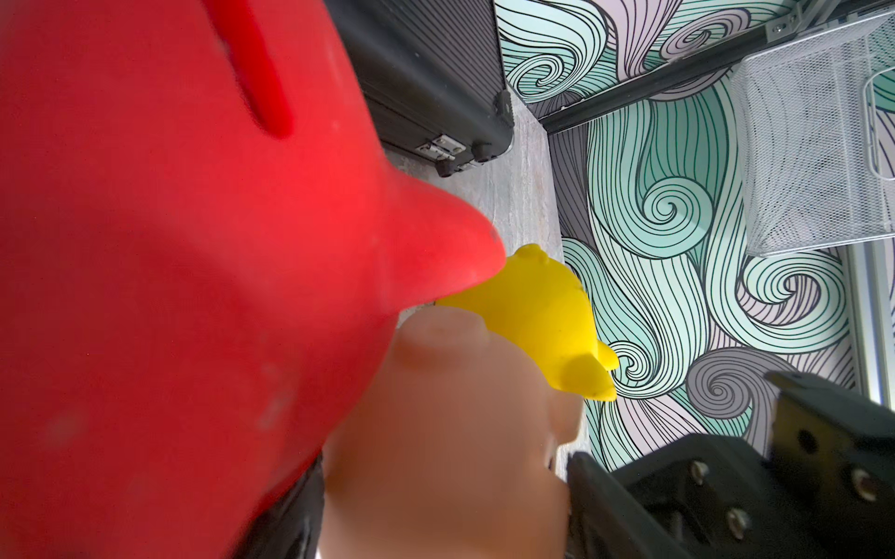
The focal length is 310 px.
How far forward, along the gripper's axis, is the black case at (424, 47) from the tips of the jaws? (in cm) Roughly 12.4 cm ahead of the tips.
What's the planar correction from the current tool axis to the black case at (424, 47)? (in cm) Move the gripper 0.8 cm to the left and 11.6 cm up.
